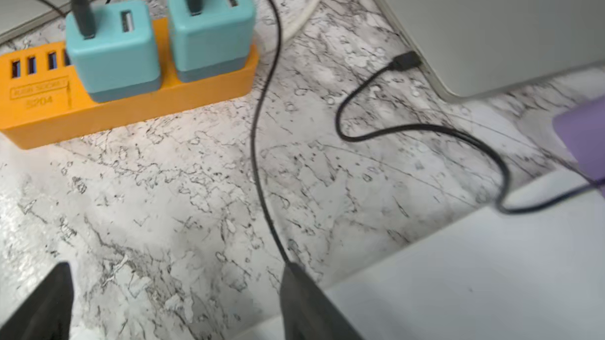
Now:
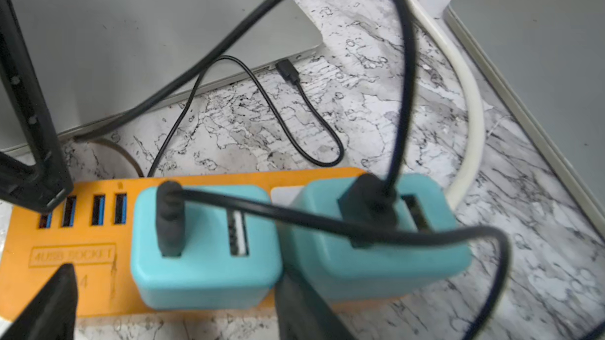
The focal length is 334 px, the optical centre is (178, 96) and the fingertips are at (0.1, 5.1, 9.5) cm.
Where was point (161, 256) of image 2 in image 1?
[83, 39]
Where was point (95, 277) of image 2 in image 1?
[57, 96]
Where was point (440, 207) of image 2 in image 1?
out of view
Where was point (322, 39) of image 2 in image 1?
out of view
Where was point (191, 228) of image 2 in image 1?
[99, 21]
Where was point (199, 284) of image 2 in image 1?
[107, 48]
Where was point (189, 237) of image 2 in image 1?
[97, 26]
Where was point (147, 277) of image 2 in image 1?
[77, 51]
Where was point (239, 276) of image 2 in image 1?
[129, 41]
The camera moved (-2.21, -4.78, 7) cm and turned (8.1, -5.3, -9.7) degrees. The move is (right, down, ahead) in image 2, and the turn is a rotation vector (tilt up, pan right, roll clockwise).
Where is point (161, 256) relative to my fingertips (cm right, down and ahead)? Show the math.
Same point in image 1: (83, 39)
Lens distortion: small, but non-square pixels can throw off triangulation
Estimated depth ≈ 8.9 cm
Right of the camera ≈ -0.4 cm
Down from the camera ≈ 4.0 cm
From the fingertips = (right, down, depth) − fingertips = (-0.4, 4.0, 8.9) − (0.1, 5.1, 9.5) = (-0.5, -1.1, -0.6) cm
Between the fingers? maybe
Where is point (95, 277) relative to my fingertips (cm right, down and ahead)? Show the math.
Same point in image 1: (57, 96)
Lens distortion: small
With the camera's turn undone = (57, 96) rotated by (-8.1, 5.3, 9.7) degrees = (88, 125)
Shift in y = 125 − 277 = -152 px
Pixels from centre = 125 − 96 = 29 px
Depth = (focal length × move down − pixels from centre × move ahead) ÷ shift = (334 × (-4.78) − 29 × 7) ÷ (-152) = (-1596.52 − 203) ÷ (-152) = -1799.52 ÷ (-152) = 11.8 cm
Right of the camera ≈ -2.9 cm
Down from the camera ≈ 6.0 cm
From the fingertips = (right, down, depth) − fingertips = (-2.9, 6.0, 11.8) − (0.1, 5.1, 9.5) = (-3.0, 0.9, 2.3) cm
Between the fingers? no
